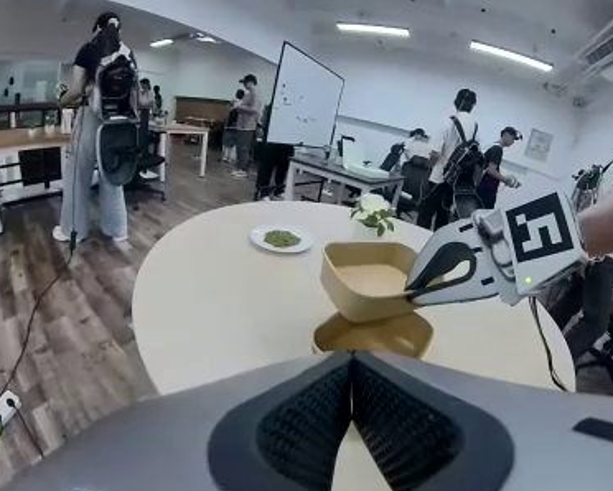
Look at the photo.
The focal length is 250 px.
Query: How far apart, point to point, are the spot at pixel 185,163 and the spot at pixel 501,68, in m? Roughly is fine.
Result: Roughly 6.06 m
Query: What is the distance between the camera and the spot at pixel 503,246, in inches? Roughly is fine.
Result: Roughly 8 in
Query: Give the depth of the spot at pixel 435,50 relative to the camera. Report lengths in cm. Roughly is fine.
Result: Roughly 332 cm
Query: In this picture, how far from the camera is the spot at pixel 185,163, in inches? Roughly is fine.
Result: Roughly 175 in
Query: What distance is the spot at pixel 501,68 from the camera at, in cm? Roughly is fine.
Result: Roughly 293 cm
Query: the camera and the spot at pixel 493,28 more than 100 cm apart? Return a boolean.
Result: True
